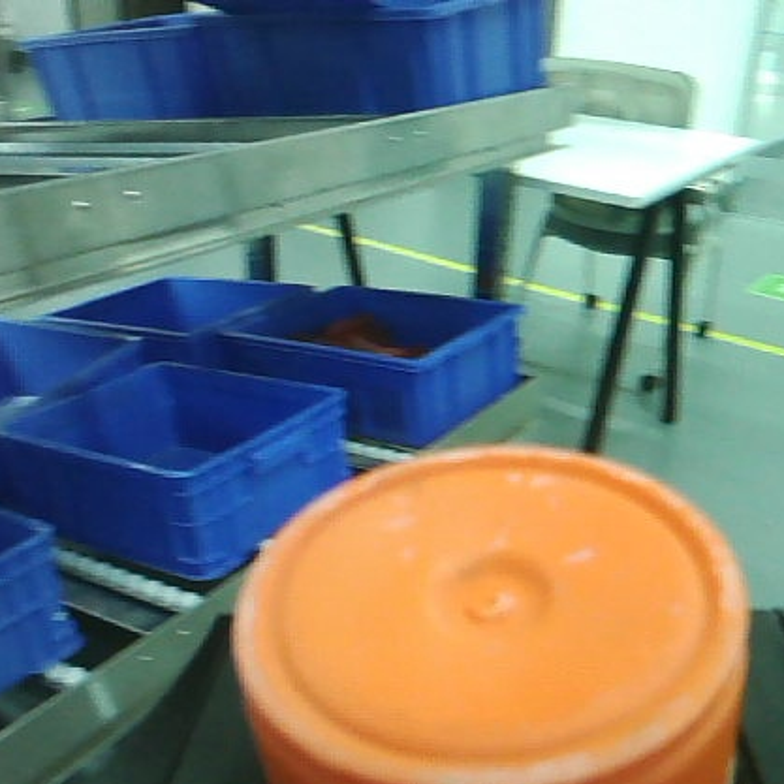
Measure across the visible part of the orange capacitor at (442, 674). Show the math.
Physical size ≈ 4.9 cm
Edge pixels: (239, 674), (747, 674)
Apparent size = 747 - 239 = 508 px
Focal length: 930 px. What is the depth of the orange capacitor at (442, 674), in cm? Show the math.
Depth = focal length · physical size / apparent size = 930 · 4.9 / 508 = 9.0 cm
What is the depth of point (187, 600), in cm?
116.2
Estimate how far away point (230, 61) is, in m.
1.331
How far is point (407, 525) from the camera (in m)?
0.095
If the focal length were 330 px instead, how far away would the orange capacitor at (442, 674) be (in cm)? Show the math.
Depth = focal length · physical size / apparent size = 330 · 4.9 / 508 = 3.2 cm
